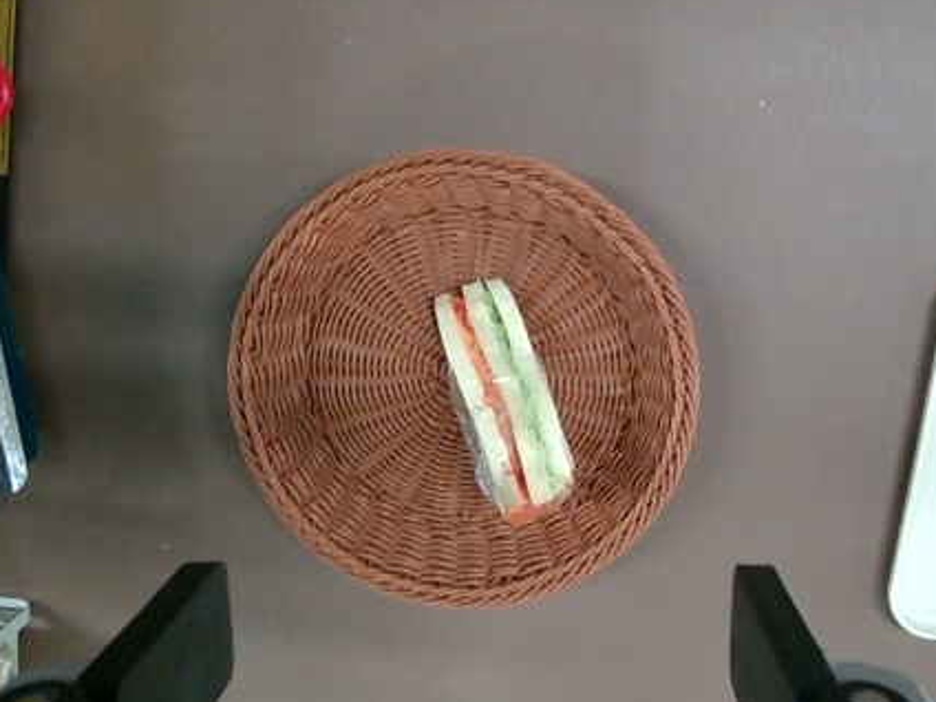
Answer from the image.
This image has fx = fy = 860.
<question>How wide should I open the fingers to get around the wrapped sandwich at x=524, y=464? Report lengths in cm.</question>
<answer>~5.4 cm</answer>
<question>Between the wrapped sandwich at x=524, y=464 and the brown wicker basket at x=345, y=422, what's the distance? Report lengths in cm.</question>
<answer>~16.6 cm</answer>
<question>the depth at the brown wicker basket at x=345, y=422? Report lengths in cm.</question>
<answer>~57.9 cm</answer>
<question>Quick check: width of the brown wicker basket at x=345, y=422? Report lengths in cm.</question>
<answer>~29.0 cm</answer>
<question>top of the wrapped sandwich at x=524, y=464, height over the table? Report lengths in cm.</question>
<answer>~12.3 cm</answer>
